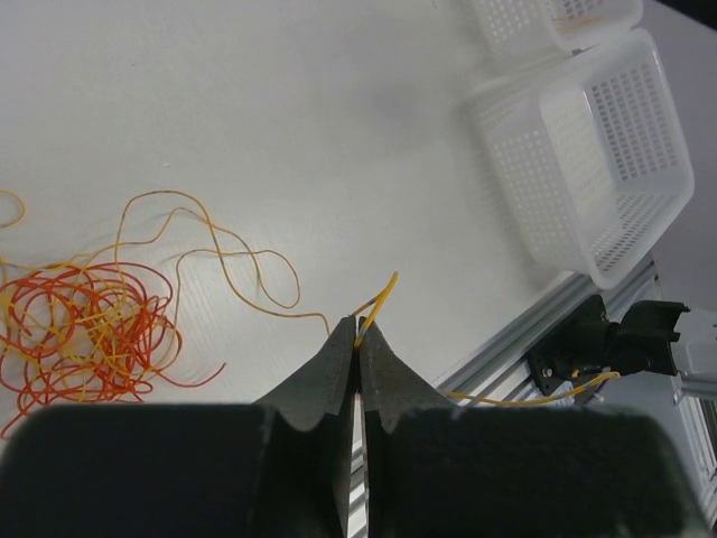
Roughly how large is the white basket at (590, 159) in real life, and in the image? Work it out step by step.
Actual size ≈ 27.2 cm
Edges: (559, 66), (638, 262)
Size in the image = √((638 − 559)² + (262 − 66)²) = 211 px
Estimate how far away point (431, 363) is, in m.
0.500
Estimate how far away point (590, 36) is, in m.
0.523
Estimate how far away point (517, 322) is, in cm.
58.3
